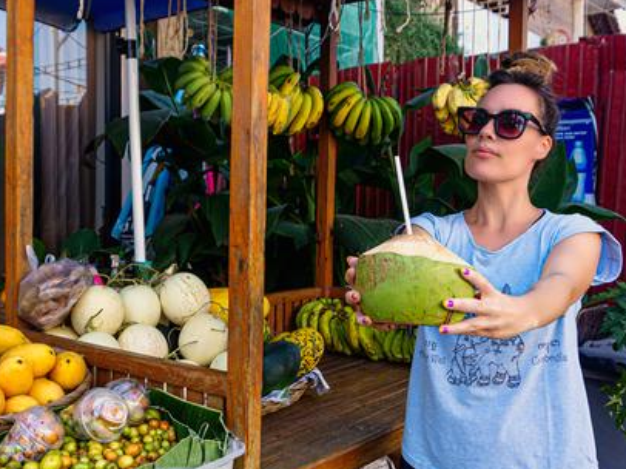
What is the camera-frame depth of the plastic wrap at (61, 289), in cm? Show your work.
Opposite edges: (19, 284), (94, 284)
Real span across the view ≈ 24.1 cm
Span in pixels = 94 - 19 = 75 px
Focal length ≈ 700 px
Distance from the camera = focal length × real span / span in pixels = 700 × 24.1 / 75 = 224.9 cm
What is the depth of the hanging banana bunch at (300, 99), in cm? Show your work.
Opposite edges: (287, 64), (287, 134)
Real span across the view ≈ 32.8 cm
Span in pixels = 134 - 64 = 70 px
Distance from the camera = focal length × real span / span in pixels = 700 × 32.8 / 70 = 328.0 cm
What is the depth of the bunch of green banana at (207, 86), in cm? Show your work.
Opposite edges: (203, 57), (203, 118)
Real span across the view ≈ 28.5 cm
Span in pixels = 118 - 57 = 61 px
Distance from the camera = focal length × real span / span in pixels = 700 × 28.5 / 61 = 327.0 cm
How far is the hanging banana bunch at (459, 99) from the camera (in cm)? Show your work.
Opposite edges: (480, 77), (445, 133)
Real span across the view ≈ 33.2 cm
Span in pixels = √((480 - 445)² + (133 - 77)²) = 66 px
Distance from the camera = focal length × real span / span in pixels = 700 × 33.2 / 66 = 352.1 cm
